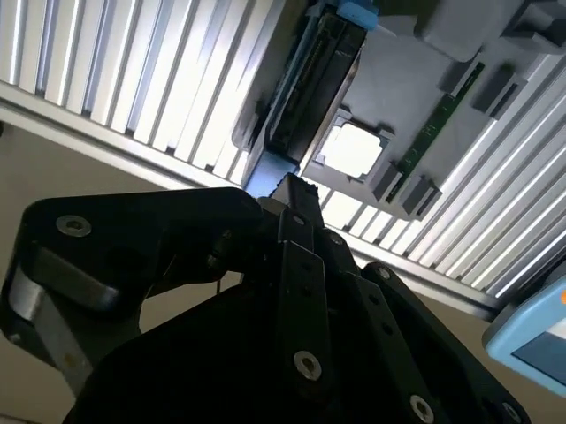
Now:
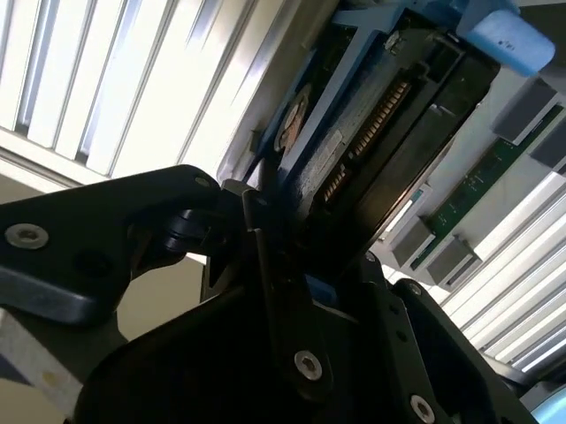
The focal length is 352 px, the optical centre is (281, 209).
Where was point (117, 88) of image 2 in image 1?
[155, 76]
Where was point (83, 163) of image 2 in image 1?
[131, 136]
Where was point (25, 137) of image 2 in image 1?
[88, 119]
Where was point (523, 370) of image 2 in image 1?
[496, 296]
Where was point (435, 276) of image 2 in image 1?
[407, 210]
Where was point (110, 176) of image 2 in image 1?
[150, 146]
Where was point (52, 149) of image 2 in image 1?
[107, 127]
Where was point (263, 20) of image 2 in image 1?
[259, 18]
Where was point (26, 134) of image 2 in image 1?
[89, 117]
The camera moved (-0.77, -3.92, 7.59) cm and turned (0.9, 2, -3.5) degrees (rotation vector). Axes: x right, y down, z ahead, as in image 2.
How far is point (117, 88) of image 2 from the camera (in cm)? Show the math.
Same point in image 1: (155, 76)
Lens distortion: small
With the camera's turn undone = (155, 76) rotated by (-0.9, -2, 3.5) degrees = (150, 73)
Parallax in x = 150 - 117 = 33 px
Pixels from centre = 150 - 281 = -131 px
Depth = (focal length · move right - pixels from centre · move ahead) / parallax = (352 · (-0.77) - (-131) · 7.59) / 33 = (-271.04 - (-994.29)) / 33 = 723.25 / 33 = 21.9 cm
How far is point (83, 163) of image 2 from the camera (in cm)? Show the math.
Same point in image 1: (131, 136)
Lens distortion: small
With the camera's turn undone = (131, 136) rotated by (-0.9, -2, 3.5) degrees = (121, 131)
Parallax in x = 121 - 83 = 38 px
Pixels from centre = 121 - 281 = -160 px
Depth = (focal length · move right - pixels from centre · move ahead) / parallax = (352 · (-0.77) - (-160) · 7.59) / 38 = (-271.04 - (-1214.4)) / 38 = 943.36 / 38 = 24.8 cm
